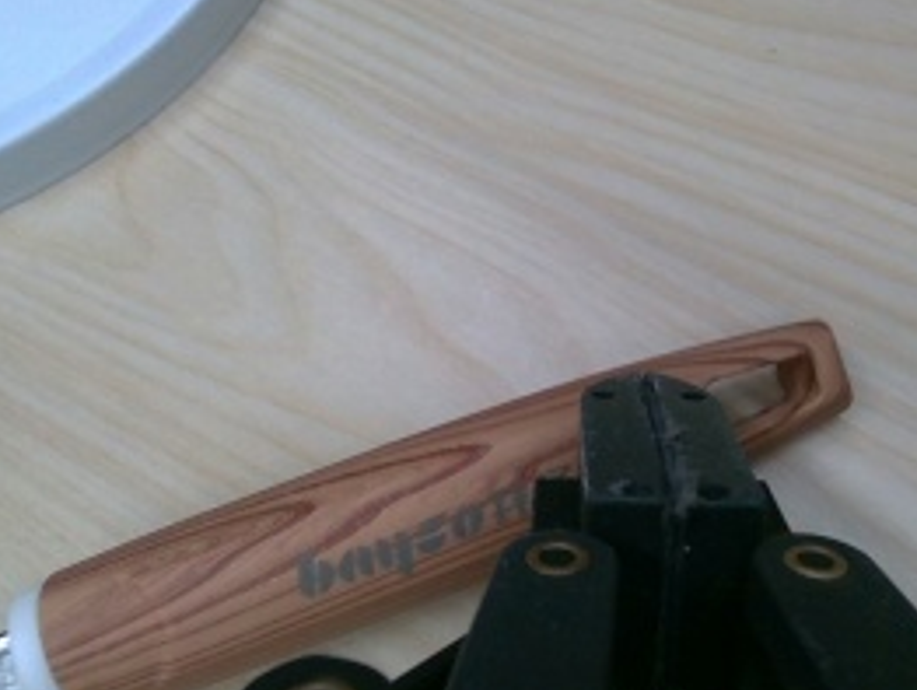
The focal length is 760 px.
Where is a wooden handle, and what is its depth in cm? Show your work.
Location: (281, 569)
Edge pixels: (416, 434), (471, 582)
Size in pixels = sqrt((471 - 416)^2 + (582 - 434)^2) = 158 px
True size: about 2.0 cm
Distance = focal length * true size / size in pixels = 760 * 2.0 / 158 = 9.6 cm
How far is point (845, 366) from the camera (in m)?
0.13
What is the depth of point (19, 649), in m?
0.10
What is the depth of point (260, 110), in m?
0.16
